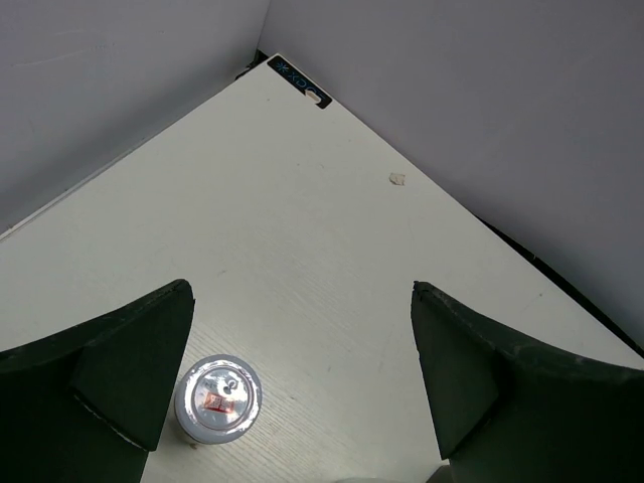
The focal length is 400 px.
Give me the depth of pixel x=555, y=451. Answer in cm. Depth: 6.2 cm.
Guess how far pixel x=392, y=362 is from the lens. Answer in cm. Pixel x=392, y=362 sits about 45.9 cm away.
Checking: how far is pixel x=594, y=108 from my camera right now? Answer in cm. Estimated at 48.2 cm.
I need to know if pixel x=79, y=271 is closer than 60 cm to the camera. yes
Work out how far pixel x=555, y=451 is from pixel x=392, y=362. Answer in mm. It's about 414 mm.
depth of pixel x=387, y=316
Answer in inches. Estimated at 19.1 in.
